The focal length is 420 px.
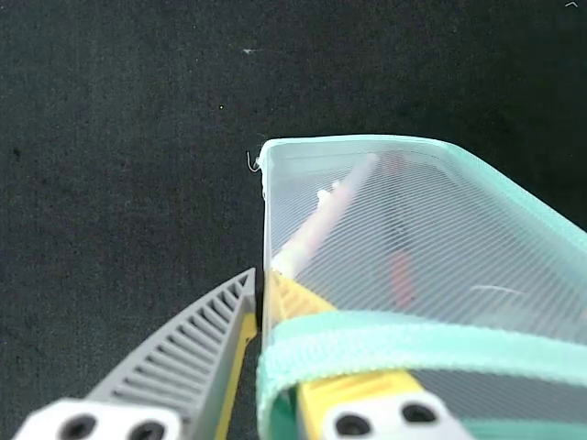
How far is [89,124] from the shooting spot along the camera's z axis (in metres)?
0.27

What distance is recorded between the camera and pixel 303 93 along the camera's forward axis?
268mm

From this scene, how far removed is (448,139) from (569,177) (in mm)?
82

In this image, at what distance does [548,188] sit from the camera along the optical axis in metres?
0.27

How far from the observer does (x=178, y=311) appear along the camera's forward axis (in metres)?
0.27

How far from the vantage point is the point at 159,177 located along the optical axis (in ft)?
0.89

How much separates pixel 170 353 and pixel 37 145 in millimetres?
238

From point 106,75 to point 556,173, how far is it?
0.30m

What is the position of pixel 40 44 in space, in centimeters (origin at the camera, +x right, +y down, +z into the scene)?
(-15.6, -10.9, 26.9)

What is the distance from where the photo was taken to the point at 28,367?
0.28 meters

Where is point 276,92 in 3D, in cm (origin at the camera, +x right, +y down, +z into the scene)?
(-0.5, -7.8, 26.8)

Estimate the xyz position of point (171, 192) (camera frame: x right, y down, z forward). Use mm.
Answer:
(-73, -14, 271)

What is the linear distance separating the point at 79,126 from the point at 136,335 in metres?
0.14

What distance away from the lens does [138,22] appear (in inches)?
10.58

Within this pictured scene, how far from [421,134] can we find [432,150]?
1.4cm

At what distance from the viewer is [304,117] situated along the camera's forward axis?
0.27 m

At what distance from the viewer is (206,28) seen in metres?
0.27
